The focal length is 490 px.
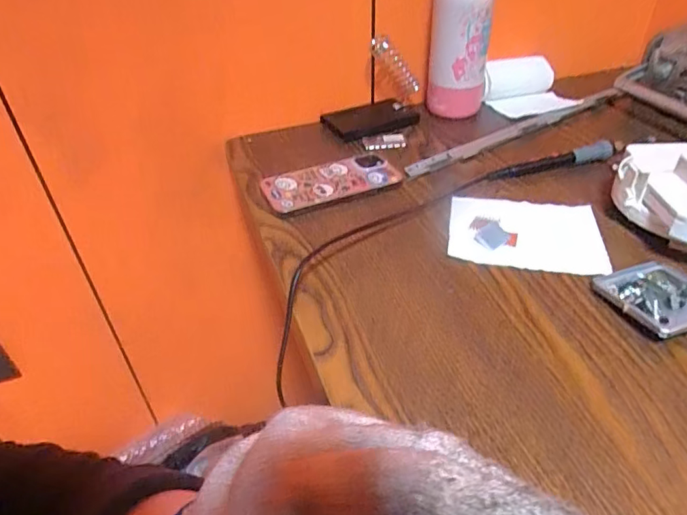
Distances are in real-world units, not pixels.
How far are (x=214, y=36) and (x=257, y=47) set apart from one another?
0.134ft

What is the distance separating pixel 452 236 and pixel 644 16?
50.1cm

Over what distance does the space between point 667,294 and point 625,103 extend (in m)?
0.354

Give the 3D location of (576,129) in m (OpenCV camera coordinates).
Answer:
(0.280, -0.154, 0.585)

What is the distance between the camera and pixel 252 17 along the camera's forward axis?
1.312ft

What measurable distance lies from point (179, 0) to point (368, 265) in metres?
0.255

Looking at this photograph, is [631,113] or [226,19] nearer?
[226,19]

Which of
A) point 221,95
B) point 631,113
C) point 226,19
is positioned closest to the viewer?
point 226,19

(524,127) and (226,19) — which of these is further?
(524,127)

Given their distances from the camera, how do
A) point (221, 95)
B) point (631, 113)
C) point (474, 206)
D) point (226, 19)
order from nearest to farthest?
1. point (226, 19)
2. point (474, 206)
3. point (221, 95)
4. point (631, 113)

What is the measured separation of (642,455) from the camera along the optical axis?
0.277 meters

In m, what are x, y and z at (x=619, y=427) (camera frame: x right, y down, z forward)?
(0.165, 0.102, 0.291)

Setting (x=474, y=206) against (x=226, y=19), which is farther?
(x=474, y=206)

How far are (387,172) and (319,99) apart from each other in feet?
0.466

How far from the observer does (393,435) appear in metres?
0.125

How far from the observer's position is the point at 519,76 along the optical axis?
62.5 centimetres

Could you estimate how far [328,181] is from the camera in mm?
501

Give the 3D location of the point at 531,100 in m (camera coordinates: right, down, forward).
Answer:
(0.241, -0.201, 0.623)

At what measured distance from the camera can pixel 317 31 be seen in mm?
450

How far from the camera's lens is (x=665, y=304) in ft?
1.163

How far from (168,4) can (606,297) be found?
0.407 m

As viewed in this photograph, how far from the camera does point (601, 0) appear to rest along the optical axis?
25.25 inches

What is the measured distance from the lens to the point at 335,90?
565 mm
